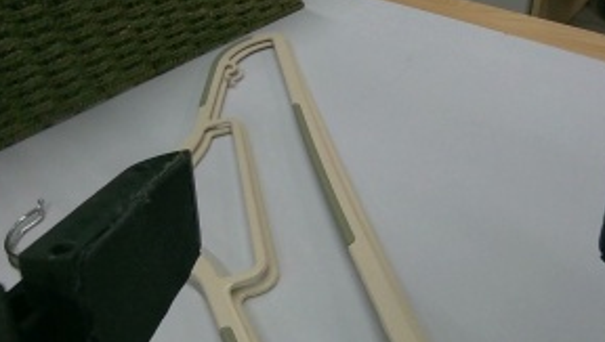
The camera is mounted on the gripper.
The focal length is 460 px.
Query: Find the distance between the basket at (124, 15) and the camera. Measure in centimeters. Roughly is fine. Write numbers in words.
Result: Forty centimetres.
Query: Tell me if the surface at (148, 70) is farther away than the surface at (515, 233). Return a boolean.
Result: True
Query: Report the depth value at the surface at (511, 179). Measure in centimeters. Roughly is fine. Write numbers in words.
Result: Twenty-eight centimetres.
Query: How far is the surface at (459, 259) from where the picture was taken in centimeters? Roughly is fine. Write numbers in words.
Result: Twenty-five centimetres.
Query: Say the depth of the surface at (393, 294). Measure in centimeters. Roughly is fine. Write numbers in words.
Result: Twenty-three centimetres.
Query: Checking: how far is the surface at (152, 116) from my camera right now in centimeters? Roughly is fine. Write numbers in words.
Result: Thirty-nine centimetres.
